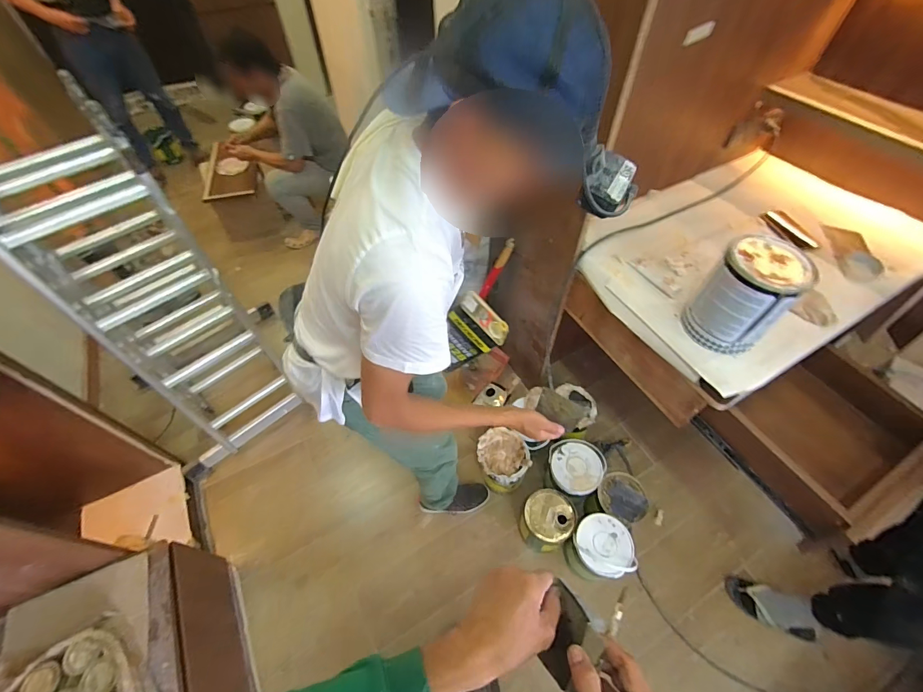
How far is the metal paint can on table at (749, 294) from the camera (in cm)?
83.4
